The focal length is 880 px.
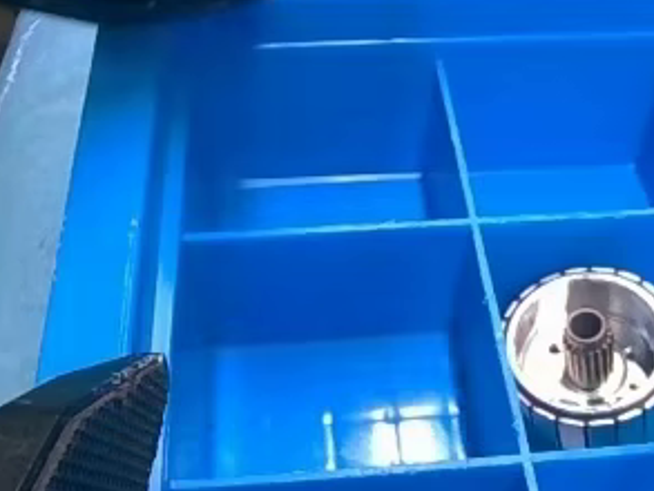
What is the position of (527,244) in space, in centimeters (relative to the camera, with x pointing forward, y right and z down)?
(17.7, 4.1, 0.0)

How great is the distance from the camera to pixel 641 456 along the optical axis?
14.4cm

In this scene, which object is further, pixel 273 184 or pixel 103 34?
pixel 273 184

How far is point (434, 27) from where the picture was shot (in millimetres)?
194

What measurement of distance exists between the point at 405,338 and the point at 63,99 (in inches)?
5.05

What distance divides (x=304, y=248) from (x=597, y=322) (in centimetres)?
6.0

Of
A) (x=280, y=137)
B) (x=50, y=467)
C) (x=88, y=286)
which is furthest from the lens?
(x=280, y=137)

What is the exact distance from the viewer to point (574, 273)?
178 millimetres

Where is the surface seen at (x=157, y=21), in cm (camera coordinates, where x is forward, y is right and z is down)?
(18.0, -3.4, -4.5)

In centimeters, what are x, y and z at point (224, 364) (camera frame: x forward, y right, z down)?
(19.5, -2.2, 2.6)

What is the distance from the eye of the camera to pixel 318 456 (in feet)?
0.59

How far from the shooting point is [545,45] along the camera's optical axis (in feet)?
0.65

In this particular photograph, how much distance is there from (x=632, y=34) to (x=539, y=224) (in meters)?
0.06

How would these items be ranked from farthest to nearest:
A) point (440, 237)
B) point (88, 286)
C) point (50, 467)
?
point (440, 237) > point (88, 286) > point (50, 467)

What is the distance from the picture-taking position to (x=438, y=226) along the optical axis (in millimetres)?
173

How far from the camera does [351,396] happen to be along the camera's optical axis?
190 millimetres

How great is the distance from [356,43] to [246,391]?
80mm

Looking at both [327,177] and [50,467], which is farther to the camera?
[327,177]

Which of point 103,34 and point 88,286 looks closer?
point 88,286

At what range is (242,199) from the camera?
0.22 metres

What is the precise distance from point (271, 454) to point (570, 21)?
11.4cm

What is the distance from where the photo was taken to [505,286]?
184 mm
